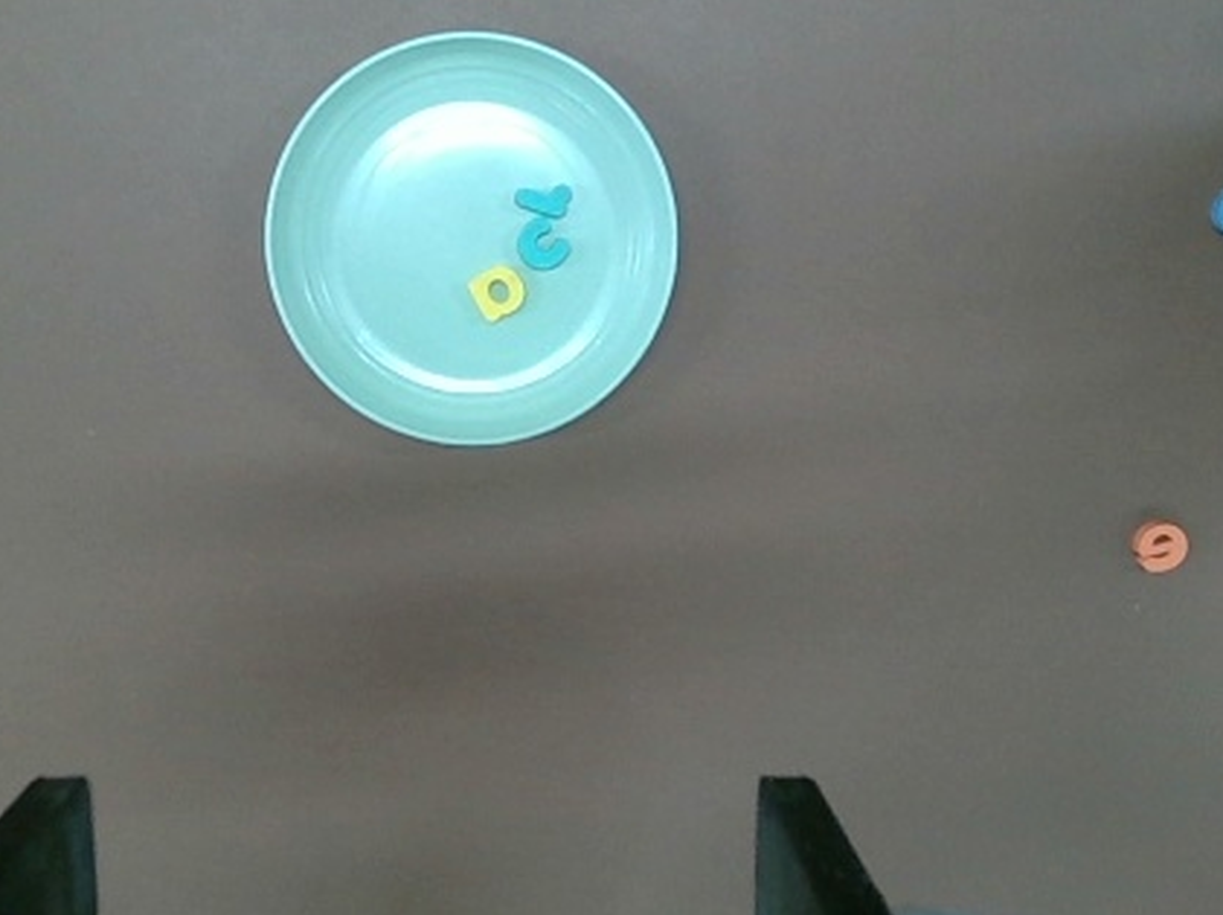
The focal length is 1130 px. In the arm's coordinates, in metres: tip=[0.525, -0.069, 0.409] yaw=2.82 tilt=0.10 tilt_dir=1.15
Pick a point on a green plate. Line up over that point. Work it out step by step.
Green plate: at (350, 318)
Spot straight below the gripper: (487, 348)
Offset right in the picture ≈ -0.069 m
Offset up in the picture ≈ 0.017 m
Picture right, in the arm's axes = (cos(yaw), sin(yaw)) = (cos(2.82), sin(2.82)) = (-0.949, 0.316)
Picture up, in the arm's axes = (-sin(yaw), cos(yaw)) = (-0.316, -0.949)
Move = offset right × picture right + offset up × picture up = -0.069 × (-0.949, 0.316) + 0.017 × (-0.316, -0.949) = (0.060, -0.038) m
Goal = tip + move = (0.525, -0.069) + (0.060, -0.038) = (0.585, -0.107) m
Length of the move = √(0.060² + (-0.038)²) = 0.071 m
Lined up to begin with (within 0.02 m)? 0.071 ≥ 0.02, so no
